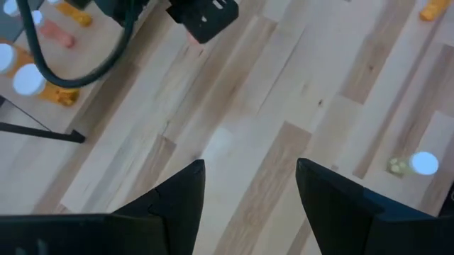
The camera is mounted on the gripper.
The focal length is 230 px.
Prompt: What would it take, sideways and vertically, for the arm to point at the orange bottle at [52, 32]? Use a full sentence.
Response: Lining up the fingers on the orange bottle at [52, 32] means moving them 287mm to the left and 78mm up.

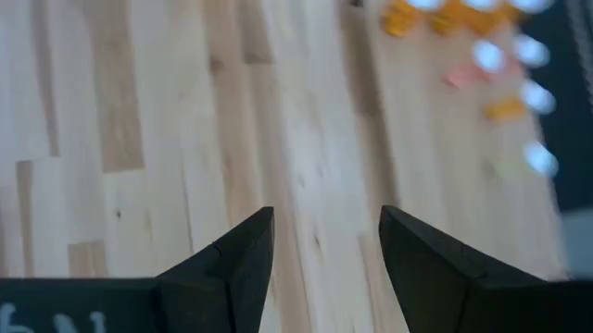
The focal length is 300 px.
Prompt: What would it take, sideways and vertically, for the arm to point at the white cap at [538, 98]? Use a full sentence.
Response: Lining up the fingers on the white cap at [538, 98] means moving them 238mm to the right and 14mm up.

